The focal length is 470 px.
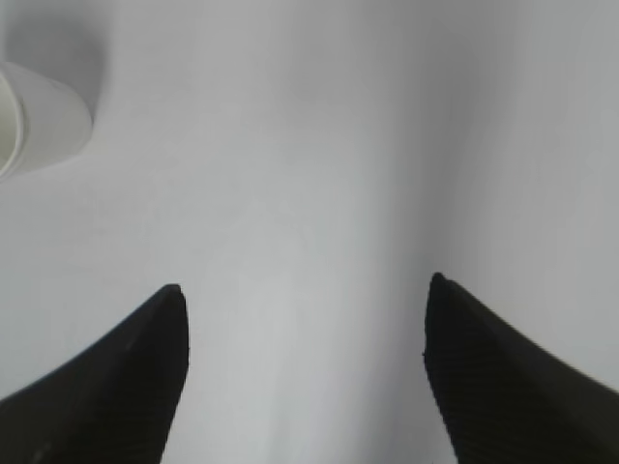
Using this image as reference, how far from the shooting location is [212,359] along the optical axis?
0.35m

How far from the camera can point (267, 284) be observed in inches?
13.42

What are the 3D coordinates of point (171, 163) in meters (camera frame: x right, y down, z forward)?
(-0.097, -0.035, 0.328)

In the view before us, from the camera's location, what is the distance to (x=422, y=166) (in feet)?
1.06

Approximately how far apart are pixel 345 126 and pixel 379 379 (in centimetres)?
18.6

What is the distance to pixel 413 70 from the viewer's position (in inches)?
12.33

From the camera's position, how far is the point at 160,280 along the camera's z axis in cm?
34.3

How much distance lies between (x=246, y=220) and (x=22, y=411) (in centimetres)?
26.6

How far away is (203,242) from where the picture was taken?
1.106 ft

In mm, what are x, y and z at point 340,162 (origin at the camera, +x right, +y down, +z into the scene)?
(20, -35, 325)

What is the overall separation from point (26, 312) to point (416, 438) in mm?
302

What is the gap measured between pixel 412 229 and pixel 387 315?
0.07m

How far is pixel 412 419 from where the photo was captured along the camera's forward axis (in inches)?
14.00

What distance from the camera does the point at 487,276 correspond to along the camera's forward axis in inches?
13.20

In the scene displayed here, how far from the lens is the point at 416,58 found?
31.2cm

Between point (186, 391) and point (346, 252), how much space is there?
0.524 ft

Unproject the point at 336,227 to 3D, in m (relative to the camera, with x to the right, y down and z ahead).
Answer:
(0.017, 0.009, 0.333)

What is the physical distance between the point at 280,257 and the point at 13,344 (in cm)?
21.0
